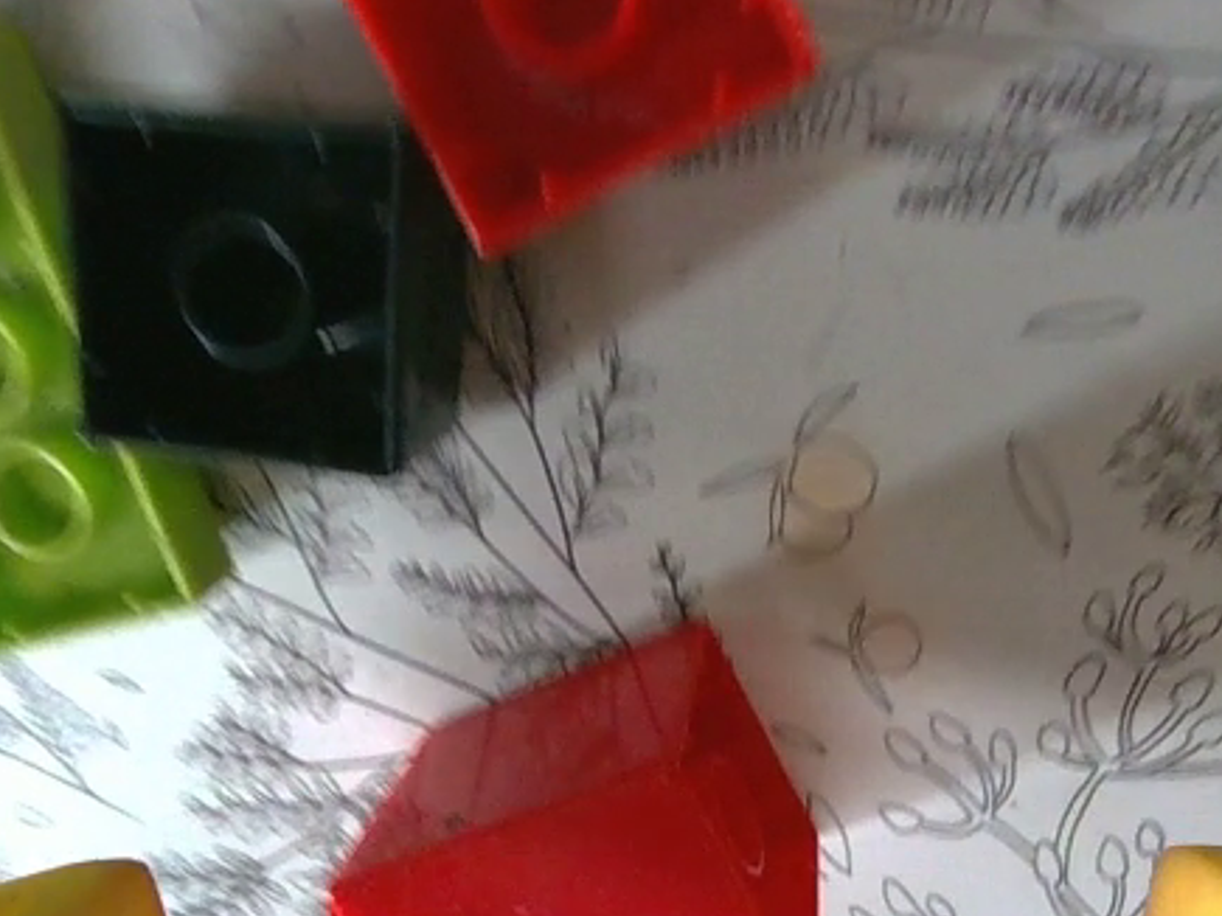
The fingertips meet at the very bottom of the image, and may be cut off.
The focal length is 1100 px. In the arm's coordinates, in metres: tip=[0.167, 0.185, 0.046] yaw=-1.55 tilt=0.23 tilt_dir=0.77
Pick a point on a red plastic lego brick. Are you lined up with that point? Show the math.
Red plastic lego brick: pixel (574, 892)
Going straight down, the gripper lands at: (667, 865)
Gap right in the picture ≈ -0.009 m
Gap up in the picture ≈ -0.003 m
Picture right, in the arm's axes = (cos(yaw), sin(yaw)) = (cos(-1.55), sin(-1.55)) = (0.021, -1.000)
Picture up, in the arm's axes = (-sin(yaw), cos(yaw)) = (1.000, 0.021)
Move = gap right × picture right + gap up × picture up = -0.009 × (0.021, -1.000) + (-0.003) × (1.000, 0.021) = (-0.003, 0.009) m
Goal = tip + move = (0.167, 0.185) + (-0.003, 0.009) = (0.164, 0.194) m
Length of the move = √((-0.003)² + 0.009²) = 0.009 m
Lined up (within 0.02 m)? 0.009 < 0.02, so yes
